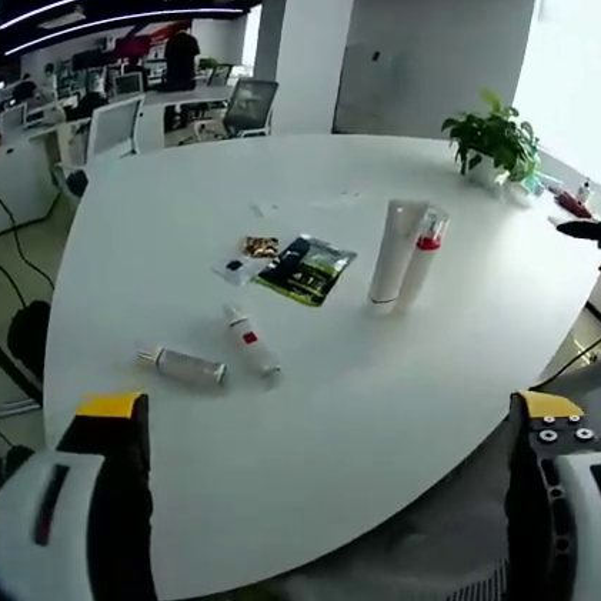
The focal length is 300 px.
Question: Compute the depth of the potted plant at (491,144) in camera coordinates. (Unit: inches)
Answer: 36.3 inches.

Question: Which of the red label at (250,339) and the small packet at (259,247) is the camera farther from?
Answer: The small packet.

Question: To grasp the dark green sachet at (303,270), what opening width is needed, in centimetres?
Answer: 11.4 centimetres.

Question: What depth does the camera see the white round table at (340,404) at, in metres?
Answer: 0.322 metres.

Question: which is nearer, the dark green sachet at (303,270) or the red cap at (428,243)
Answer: The red cap.

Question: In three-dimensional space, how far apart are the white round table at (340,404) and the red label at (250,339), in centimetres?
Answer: 13.2 centimetres.

